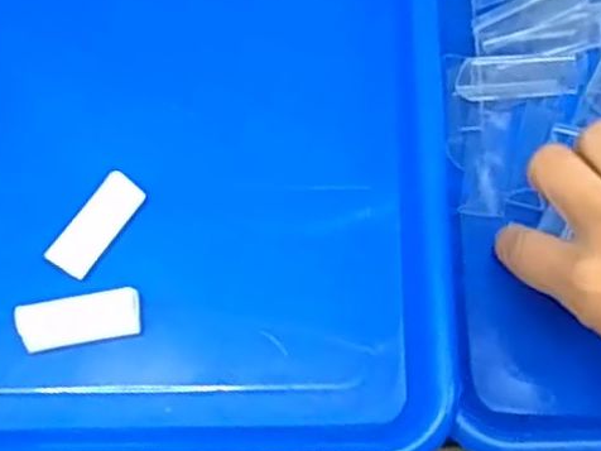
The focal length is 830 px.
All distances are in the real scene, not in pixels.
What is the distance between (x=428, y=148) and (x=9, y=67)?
0.215m

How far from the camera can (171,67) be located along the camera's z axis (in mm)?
438

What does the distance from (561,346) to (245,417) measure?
0.132 meters

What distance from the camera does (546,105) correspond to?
0.381 metres

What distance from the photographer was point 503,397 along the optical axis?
341mm

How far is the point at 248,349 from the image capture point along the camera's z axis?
357 mm

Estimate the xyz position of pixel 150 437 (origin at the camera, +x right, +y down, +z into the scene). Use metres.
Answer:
(-0.056, 0.081, 0.342)

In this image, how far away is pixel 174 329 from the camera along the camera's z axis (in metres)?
0.362

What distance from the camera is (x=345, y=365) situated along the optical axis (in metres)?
0.348

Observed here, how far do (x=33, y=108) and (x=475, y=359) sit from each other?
0.798 feet

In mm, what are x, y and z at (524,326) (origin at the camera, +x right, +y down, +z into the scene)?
(96, 42, 355)

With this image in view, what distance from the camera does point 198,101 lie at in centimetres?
43.2

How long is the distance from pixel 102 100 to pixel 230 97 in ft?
0.210

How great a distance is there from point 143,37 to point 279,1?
0.244ft

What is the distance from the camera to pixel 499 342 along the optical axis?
0.352m

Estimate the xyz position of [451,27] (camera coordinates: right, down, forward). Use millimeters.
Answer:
(78, -102, 414)

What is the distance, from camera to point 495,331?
1.161 ft
